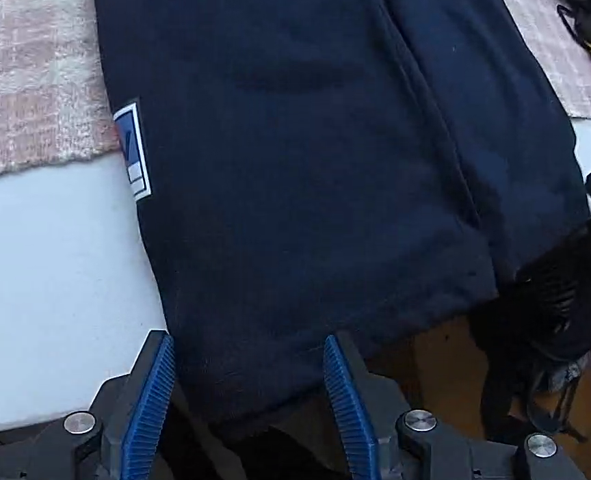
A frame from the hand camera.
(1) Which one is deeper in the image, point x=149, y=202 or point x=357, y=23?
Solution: point x=357, y=23
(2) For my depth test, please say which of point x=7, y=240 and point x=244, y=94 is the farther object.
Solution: point x=244, y=94
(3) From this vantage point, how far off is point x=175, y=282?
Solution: 143mm
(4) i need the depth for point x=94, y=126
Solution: 145mm
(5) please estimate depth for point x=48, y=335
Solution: 127mm
